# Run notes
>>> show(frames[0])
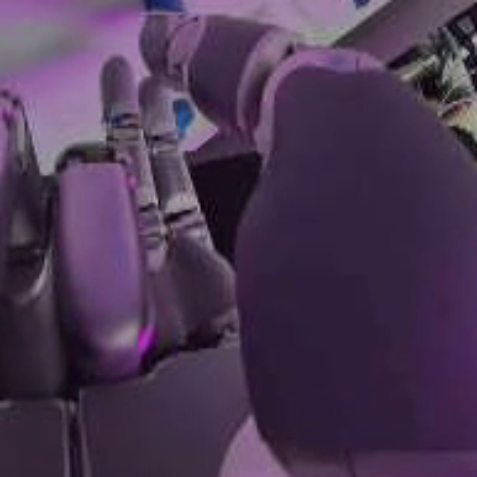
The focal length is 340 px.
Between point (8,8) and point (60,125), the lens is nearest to point (8,8).
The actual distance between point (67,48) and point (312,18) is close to 187 mm.
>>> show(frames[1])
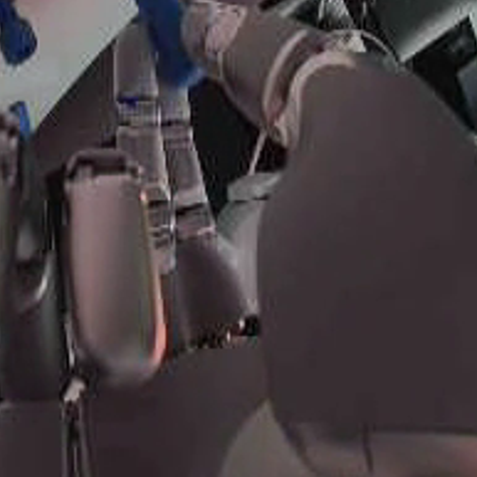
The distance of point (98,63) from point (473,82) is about 3166 mm.
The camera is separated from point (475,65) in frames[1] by 2266 mm.
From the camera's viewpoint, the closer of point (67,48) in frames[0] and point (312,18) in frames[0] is point (67,48) in frames[0].
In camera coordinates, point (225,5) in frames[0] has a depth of 177 mm.
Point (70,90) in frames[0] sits 174 mm from the camera.
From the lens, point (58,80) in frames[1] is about 204 mm away.
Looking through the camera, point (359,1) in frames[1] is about 662 mm away.
